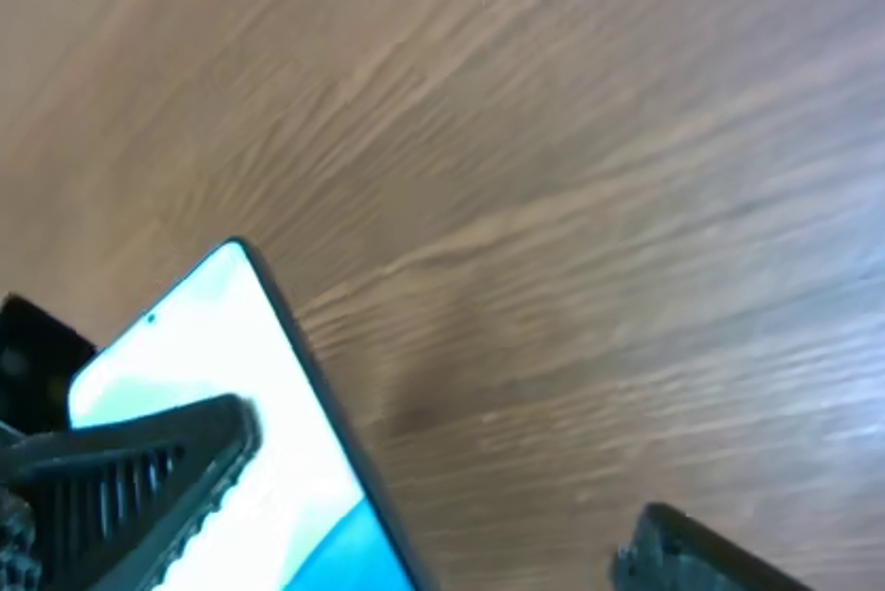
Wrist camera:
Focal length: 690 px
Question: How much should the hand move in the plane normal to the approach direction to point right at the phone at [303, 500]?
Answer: 0.3 in left, 1.0 in down

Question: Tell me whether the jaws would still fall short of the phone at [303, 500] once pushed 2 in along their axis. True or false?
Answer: False

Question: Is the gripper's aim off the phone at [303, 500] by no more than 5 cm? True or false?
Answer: True

